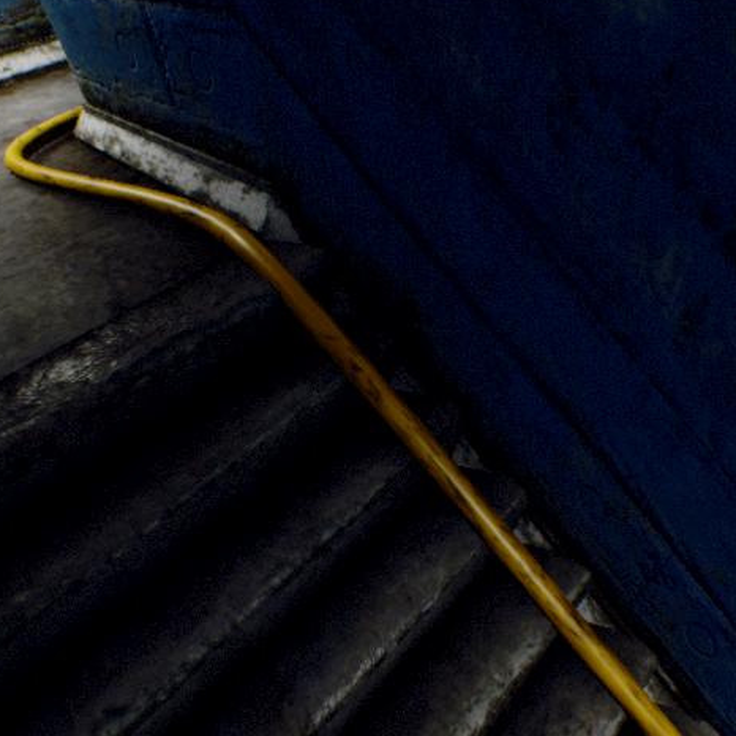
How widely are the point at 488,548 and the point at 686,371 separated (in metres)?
0.74

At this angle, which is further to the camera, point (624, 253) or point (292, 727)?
point (292, 727)

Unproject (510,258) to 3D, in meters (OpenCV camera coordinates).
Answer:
(0.30, -0.23, 1.10)

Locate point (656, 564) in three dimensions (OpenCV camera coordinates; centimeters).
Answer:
(73, 50, 131)

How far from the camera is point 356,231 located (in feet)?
4.72

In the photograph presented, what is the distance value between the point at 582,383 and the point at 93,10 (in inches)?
82.5

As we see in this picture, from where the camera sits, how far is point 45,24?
11.8 feet

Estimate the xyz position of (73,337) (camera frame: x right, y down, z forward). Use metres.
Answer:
(-0.84, -0.09, 1.40)

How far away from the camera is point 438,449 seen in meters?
1.42

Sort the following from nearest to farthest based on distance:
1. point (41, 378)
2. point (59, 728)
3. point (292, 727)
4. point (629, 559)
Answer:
point (59, 728), point (292, 727), point (41, 378), point (629, 559)

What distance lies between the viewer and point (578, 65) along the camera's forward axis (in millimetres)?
808

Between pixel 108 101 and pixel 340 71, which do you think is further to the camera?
pixel 108 101

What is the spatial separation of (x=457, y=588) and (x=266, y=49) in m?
1.52

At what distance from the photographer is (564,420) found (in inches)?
49.6

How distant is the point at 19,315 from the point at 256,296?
75cm

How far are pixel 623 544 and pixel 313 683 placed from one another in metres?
0.87

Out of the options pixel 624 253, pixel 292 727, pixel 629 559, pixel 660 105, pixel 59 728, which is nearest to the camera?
pixel 660 105

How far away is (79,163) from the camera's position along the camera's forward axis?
233 cm

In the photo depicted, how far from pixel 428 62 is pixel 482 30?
0.43 feet

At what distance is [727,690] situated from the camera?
54.6 inches

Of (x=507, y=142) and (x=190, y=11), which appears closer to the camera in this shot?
(x=507, y=142)

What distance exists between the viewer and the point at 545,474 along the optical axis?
4.70 ft

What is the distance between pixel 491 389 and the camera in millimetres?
1394
